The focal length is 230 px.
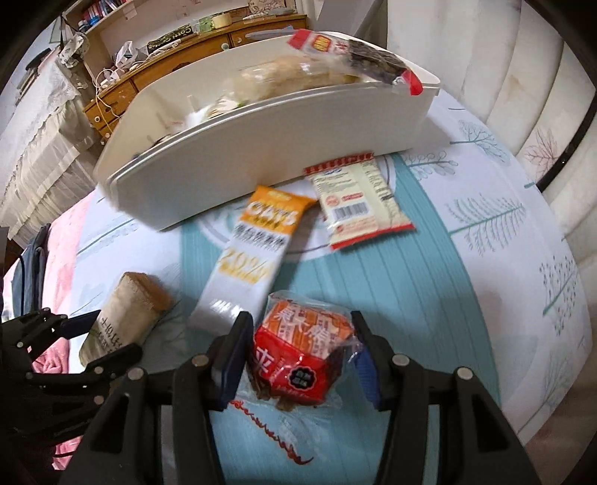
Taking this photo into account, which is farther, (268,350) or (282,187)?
(282,187)

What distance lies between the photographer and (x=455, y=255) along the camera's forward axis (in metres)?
0.161

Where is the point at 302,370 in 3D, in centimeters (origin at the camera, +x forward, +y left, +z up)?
(8.0, -0.1, -4.4)

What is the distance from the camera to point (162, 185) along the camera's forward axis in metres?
0.147

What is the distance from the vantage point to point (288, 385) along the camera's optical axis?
0.261 feet

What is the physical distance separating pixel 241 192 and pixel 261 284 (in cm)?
9.1

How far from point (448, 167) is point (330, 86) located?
0.165 meters

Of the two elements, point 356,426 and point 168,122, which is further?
point 168,122

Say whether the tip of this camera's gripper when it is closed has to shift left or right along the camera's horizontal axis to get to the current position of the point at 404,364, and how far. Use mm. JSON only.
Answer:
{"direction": "right", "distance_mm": 37}

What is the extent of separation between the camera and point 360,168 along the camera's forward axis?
18.8 cm

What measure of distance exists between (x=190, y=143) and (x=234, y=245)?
0.081 meters

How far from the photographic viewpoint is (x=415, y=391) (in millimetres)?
57

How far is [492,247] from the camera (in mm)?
159

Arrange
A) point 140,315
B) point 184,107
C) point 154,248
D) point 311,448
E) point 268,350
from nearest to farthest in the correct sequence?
point 268,350, point 311,448, point 140,315, point 154,248, point 184,107

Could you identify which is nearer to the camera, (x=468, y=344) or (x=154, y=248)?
(x=468, y=344)

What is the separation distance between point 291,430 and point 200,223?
7.52 inches

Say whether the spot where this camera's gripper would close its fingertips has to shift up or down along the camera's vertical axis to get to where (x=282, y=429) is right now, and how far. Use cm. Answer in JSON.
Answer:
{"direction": "down", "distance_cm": 8.3}

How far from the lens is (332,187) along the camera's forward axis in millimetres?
180

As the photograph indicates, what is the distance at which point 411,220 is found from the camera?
0.584 ft

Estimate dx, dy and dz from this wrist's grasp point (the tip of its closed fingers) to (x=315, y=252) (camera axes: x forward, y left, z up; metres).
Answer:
(0.046, -0.011, 0.040)

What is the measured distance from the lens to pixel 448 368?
0.127 m

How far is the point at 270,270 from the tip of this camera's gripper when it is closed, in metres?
0.042

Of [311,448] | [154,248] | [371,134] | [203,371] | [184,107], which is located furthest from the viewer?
[184,107]

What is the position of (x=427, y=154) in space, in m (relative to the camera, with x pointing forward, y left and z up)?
(0.209, -0.145, 0.115)

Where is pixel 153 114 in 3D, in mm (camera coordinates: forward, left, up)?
(239, 218, 212)

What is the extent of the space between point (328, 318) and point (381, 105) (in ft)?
0.533

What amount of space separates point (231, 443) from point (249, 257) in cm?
14.3
